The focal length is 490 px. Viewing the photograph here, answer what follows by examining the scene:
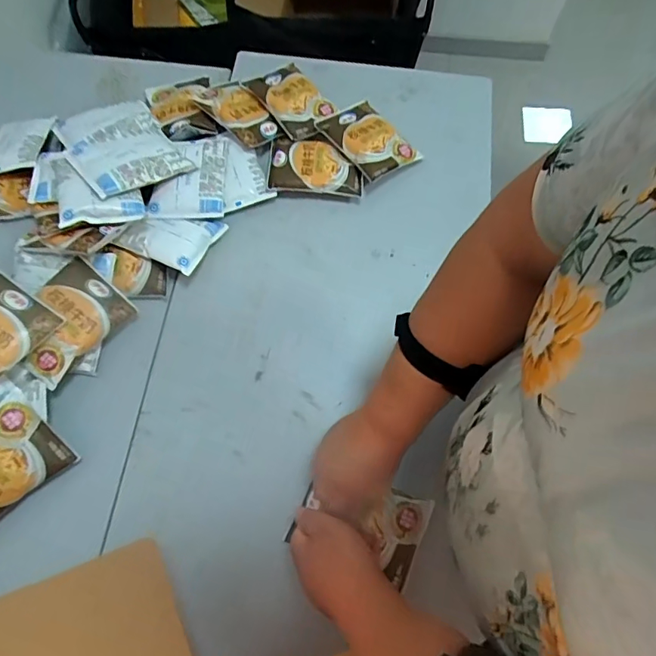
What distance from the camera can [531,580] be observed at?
29.8 cm

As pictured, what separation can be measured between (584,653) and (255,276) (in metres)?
0.517

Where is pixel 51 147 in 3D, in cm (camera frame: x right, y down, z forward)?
(-38.3, -25.0, 67.4)

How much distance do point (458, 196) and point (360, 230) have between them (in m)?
0.193

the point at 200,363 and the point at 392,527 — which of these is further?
the point at 200,363

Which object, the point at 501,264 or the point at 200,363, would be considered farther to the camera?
the point at 200,363

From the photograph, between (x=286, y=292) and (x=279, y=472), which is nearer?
(x=279, y=472)

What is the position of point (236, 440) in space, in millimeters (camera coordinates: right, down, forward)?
(-106, 131, 565)

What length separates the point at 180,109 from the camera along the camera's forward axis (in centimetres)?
71.0

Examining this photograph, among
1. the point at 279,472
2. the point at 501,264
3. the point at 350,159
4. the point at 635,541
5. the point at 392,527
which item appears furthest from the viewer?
the point at 350,159

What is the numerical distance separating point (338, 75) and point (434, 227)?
0.320 meters

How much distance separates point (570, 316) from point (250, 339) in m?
0.416

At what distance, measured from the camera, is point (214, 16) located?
1.533 m

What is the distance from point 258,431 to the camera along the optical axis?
0.568 m

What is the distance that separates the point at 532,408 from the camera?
0.256 metres

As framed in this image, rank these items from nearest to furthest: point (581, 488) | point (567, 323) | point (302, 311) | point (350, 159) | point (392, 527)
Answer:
point (581, 488)
point (567, 323)
point (392, 527)
point (302, 311)
point (350, 159)

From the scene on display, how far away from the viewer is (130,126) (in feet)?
2.192

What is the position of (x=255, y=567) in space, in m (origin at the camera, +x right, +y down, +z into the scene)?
(-0.078, 0.259, 0.526)

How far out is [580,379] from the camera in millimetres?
228

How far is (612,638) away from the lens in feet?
0.644

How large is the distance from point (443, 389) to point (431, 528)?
6.71 inches

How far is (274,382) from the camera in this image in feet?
1.917

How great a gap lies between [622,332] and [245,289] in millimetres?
479
